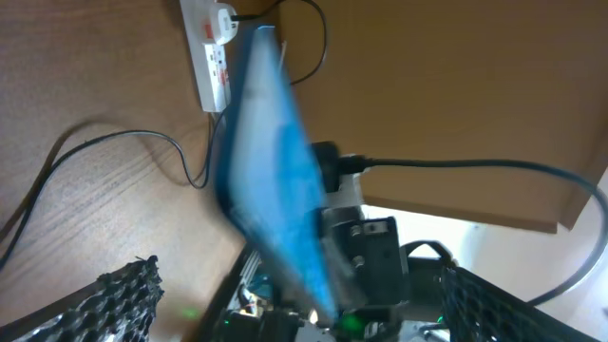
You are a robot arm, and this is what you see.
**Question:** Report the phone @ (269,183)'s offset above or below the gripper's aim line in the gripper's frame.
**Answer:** Up: 0.028 m

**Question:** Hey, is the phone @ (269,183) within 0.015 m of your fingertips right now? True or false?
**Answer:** False

